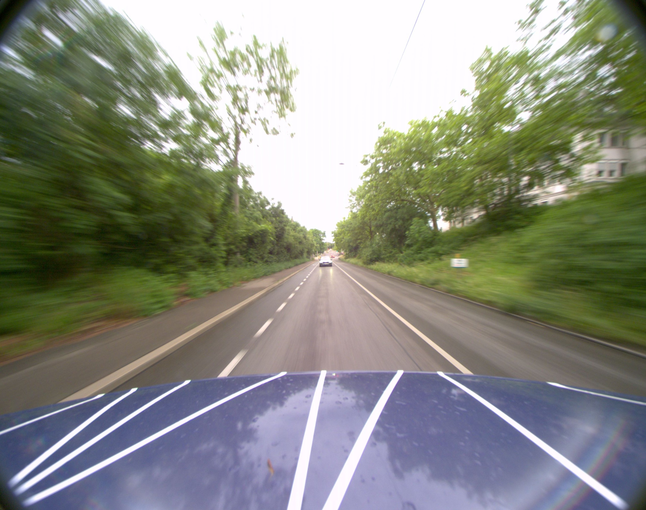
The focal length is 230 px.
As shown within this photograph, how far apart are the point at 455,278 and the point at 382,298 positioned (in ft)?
14.3

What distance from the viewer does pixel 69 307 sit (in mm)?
5081

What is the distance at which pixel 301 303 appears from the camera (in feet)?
26.4

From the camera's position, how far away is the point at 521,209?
13.5m

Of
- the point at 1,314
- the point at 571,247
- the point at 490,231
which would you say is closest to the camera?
the point at 1,314

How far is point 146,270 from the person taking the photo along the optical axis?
7189mm

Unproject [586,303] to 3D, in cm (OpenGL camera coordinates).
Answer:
(577, -102, -500)

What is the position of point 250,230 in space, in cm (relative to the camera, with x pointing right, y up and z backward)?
(-479, 174, -1464)

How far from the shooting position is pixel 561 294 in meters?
5.73

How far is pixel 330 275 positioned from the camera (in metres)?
18.6

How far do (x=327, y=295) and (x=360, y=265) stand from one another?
2482 cm

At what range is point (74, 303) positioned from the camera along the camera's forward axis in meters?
5.30

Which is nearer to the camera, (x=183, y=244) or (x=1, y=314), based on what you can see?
(x=1, y=314)

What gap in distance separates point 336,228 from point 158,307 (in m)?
68.4

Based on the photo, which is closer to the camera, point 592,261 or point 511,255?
point 592,261

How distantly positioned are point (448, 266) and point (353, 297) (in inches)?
265

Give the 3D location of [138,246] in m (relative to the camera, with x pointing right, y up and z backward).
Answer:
(-6.67, 0.39, -8.14)

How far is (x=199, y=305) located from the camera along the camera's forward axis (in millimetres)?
7300

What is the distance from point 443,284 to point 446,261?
4.19m

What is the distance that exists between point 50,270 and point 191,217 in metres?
3.49

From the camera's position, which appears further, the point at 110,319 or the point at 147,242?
the point at 147,242

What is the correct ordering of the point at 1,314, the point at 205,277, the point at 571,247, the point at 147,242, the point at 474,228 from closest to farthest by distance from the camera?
1. the point at 1,314
2. the point at 571,247
3. the point at 147,242
4. the point at 205,277
5. the point at 474,228

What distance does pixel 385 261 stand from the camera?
25.5 m
